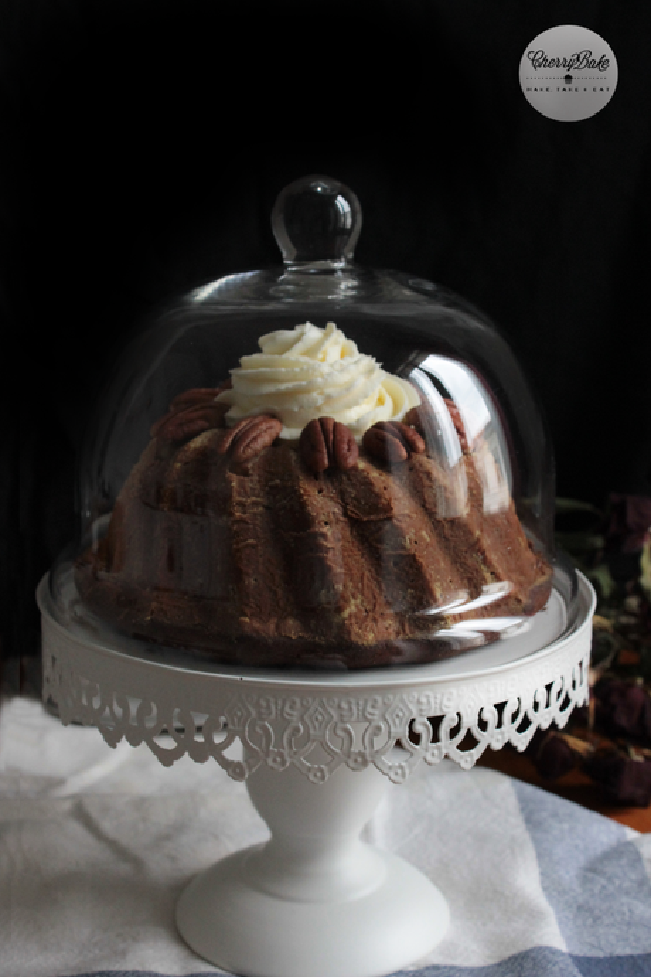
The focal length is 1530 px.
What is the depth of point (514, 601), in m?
0.62
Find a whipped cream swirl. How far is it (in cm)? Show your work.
Location: (316, 383)
Edges: (231, 375), (416, 392)
Size in pixels = sqrt((416 - 231)**2 + (392 - 375)**2) = 186 px
Physical size ~ 7.5 cm
Distance from the camera = focal length * physical size / size in pixels = 1530 * 7.5 / 186 = 61.7 cm
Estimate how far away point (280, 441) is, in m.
0.60
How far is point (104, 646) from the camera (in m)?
0.60
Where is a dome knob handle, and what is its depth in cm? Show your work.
Location: (316, 224)
Edges: (314, 269), (317, 174)
Size in pixels = sqrt((317 - 314)**2 + (269 - 174)**2) = 95 px
Physical size ~ 4.1 cm
Distance from the camera = focal length * physical size / size in pixels = 1530 * 4.1 / 95 = 66.0 cm
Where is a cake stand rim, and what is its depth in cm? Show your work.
Location: (338, 677)
Edges: (62, 635), (580, 635)
Size in pixels = 580 - 62 = 518 px
Physical size ~ 19.5 cm
Distance from the camera = focal length * physical size / size in pixels = 1530 * 19.5 / 518 = 57.6 cm
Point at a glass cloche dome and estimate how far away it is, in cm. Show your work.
Location: (317, 469)
Edges: (79, 486), (551, 456)
Size in pixels = sqrt((551 - 79)**2 + (486 - 456)**2) = 473 px
Physical size ~ 19.0 cm
Distance from the camera = focal length * physical size / size in pixels = 1530 * 19.0 / 473 = 61.5 cm
